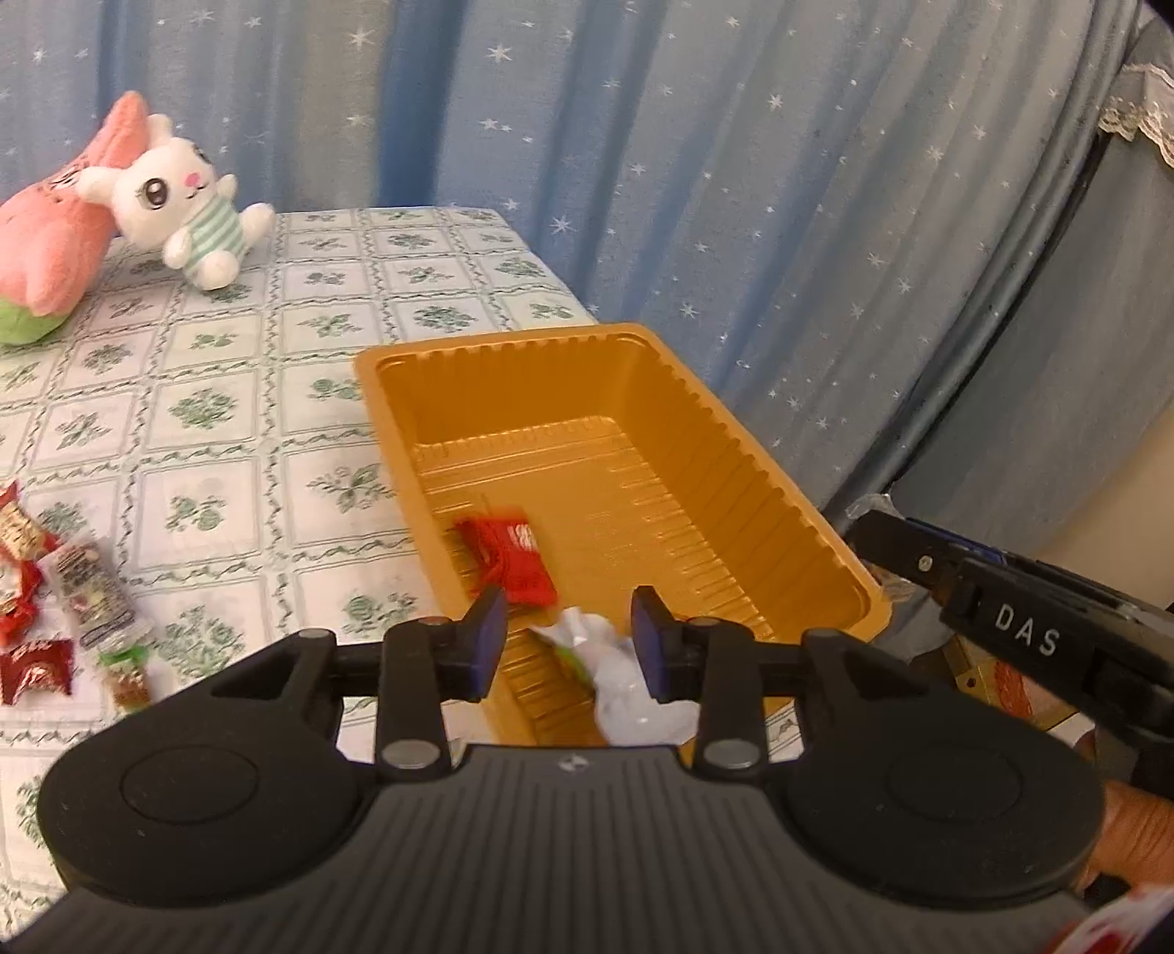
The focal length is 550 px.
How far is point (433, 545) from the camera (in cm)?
22.0
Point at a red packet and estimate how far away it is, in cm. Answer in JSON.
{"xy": [503, 544], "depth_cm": 27.8}
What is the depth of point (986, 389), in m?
0.842
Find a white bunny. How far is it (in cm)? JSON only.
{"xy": [169, 203], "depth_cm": 32.5}
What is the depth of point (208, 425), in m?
0.302
